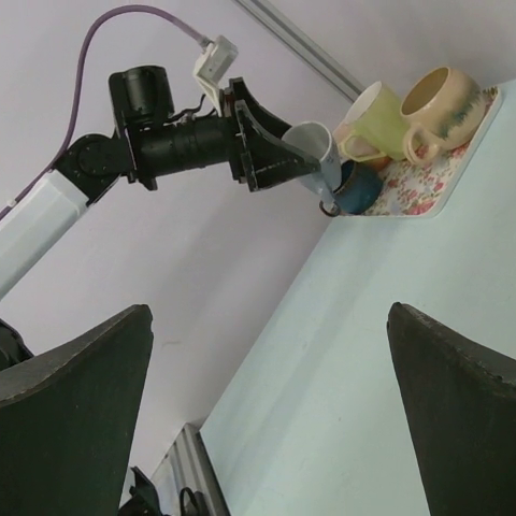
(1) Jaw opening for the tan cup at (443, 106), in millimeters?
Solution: approx. 100 millimeters
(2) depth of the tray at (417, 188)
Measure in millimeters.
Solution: approx. 673 millimeters
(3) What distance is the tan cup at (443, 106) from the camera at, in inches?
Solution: approx. 23.0 inches
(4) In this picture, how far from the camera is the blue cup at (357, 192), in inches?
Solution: approx. 29.5 inches
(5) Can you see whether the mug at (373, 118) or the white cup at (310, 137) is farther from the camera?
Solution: the mug
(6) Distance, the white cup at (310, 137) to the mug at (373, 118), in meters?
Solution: approx. 0.166 meters
